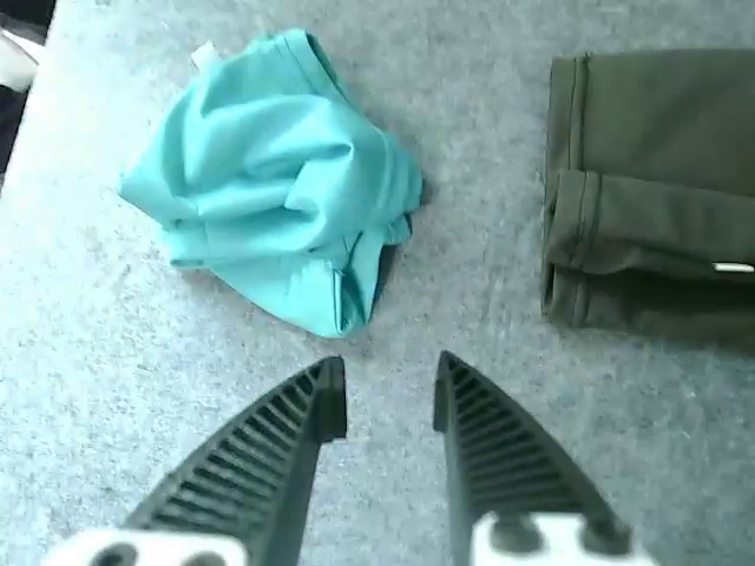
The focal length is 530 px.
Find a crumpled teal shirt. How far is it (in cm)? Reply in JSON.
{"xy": [270, 178], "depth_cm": 29.8}
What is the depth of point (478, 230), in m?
0.306
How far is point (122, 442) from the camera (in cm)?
34.5
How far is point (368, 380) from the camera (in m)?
0.310
